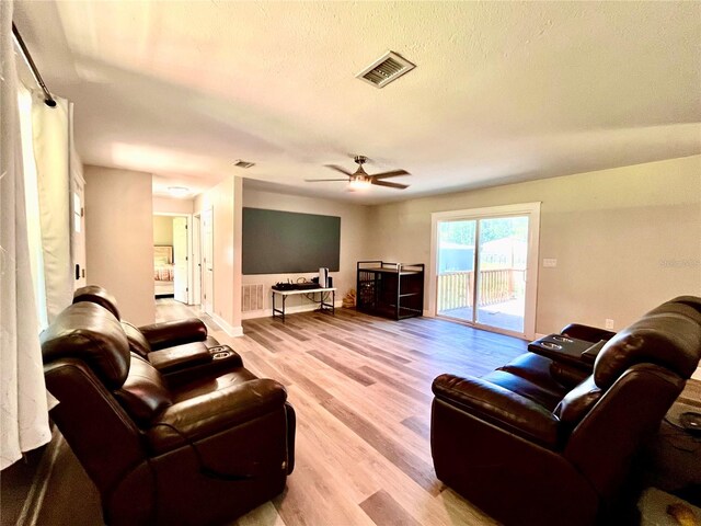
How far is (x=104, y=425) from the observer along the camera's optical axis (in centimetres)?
104

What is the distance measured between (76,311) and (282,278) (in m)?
4.49

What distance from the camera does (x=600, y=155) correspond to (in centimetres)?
317

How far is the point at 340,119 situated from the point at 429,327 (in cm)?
376

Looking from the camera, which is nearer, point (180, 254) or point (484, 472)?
point (484, 472)

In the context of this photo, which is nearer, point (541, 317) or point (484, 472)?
point (484, 472)

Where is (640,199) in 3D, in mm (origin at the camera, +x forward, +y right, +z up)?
(3486, 3383, 735)

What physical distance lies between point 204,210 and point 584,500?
6.22 metres

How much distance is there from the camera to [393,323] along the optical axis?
5281 mm

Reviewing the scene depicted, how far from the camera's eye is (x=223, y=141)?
115 inches

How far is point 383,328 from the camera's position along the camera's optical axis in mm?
4941

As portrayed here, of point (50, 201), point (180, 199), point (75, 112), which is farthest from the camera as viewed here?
point (180, 199)

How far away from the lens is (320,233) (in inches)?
249

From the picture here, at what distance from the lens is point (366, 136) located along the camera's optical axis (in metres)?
2.74

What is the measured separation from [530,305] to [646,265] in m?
1.36

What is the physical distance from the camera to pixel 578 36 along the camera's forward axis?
1442mm

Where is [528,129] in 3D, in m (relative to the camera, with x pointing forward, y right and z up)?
(2.55, 1.52, 1.14)

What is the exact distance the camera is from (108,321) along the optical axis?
139cm

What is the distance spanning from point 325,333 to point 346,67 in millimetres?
3629

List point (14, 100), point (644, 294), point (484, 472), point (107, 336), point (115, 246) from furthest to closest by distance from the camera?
point (115, 246) → point (644, 294) → point (484, 472) → point (107, 336) → point (14, 100)

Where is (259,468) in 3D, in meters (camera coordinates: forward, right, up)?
(1.40, -0.43, -0.97)

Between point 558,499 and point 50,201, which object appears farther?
point 50,201

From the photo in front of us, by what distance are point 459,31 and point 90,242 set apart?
15.9 feet
